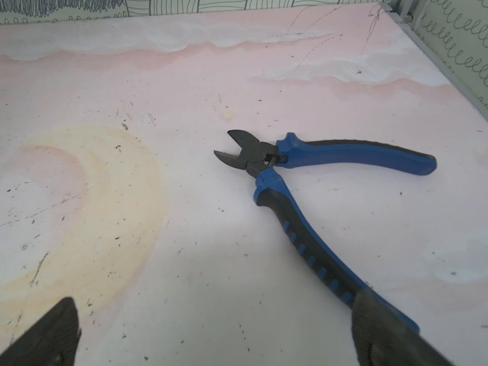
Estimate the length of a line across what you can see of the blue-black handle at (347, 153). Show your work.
Actual size ≈ 10.8 cm
Edge pixels: (278, 149), (434, 158)
Apparent size = √((434 − 278)² + (158 − 149)²) = 156 px
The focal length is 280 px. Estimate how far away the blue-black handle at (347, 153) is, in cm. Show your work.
Depth = focal length × actual size ÷ apparent size = 280 × 10.8 ÷ 156 = 19.4 cm
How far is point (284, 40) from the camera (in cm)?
32.4
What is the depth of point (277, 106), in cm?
25.8
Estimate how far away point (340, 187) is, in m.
0.20
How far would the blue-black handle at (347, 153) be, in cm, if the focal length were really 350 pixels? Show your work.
Depth = focal length × actual size ÷ apparent size = 350 × 10.8 ÷ 156 = 24.2 cm
